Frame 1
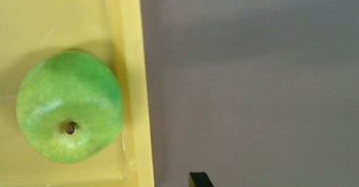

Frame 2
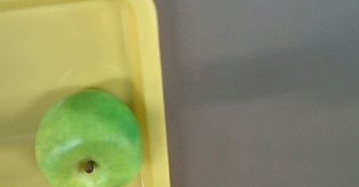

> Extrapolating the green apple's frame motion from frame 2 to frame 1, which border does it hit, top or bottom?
Top.
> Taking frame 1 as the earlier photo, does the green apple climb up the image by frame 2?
No.
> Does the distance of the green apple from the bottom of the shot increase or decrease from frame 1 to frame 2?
Decrease.
